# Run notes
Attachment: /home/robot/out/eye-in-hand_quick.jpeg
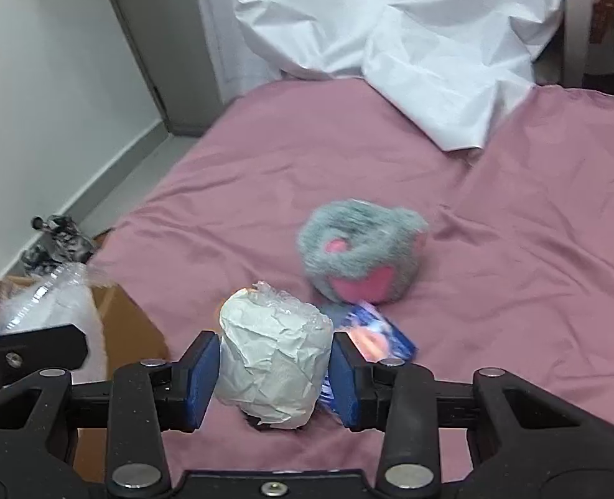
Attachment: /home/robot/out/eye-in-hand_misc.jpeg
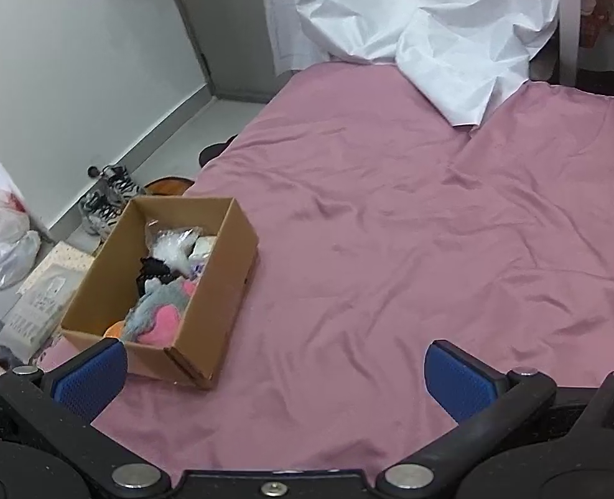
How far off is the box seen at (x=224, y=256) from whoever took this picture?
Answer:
18.6 inches.
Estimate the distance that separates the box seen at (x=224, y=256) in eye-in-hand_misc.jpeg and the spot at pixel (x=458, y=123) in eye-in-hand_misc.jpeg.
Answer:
15.0 inches.
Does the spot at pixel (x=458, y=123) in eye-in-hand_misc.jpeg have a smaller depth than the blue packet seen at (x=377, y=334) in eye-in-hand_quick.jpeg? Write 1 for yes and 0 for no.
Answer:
0
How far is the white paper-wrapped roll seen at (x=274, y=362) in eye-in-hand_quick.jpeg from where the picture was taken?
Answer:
5.1 inches.
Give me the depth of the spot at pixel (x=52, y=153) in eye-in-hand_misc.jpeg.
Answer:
52.2 inches.
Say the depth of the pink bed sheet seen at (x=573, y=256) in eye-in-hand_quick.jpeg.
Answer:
12.7 inches.
